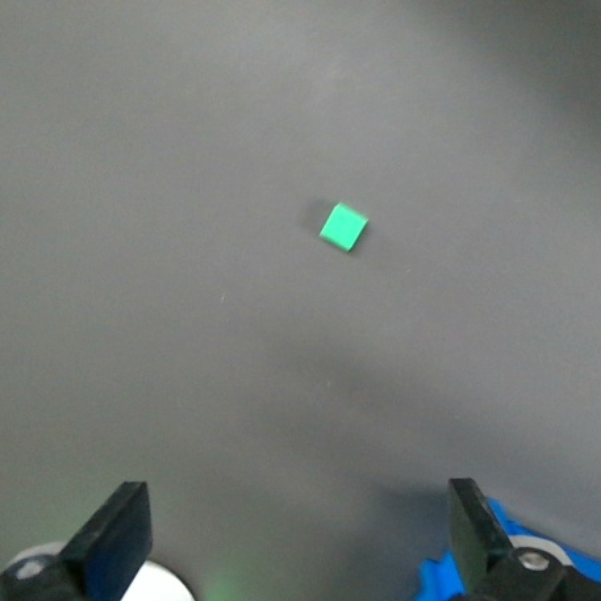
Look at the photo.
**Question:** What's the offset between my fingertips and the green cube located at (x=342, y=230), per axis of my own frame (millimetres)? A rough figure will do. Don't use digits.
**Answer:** Twenty millimetres right, one hundred twenty-six millimetres up and four hundred four millimetres forward

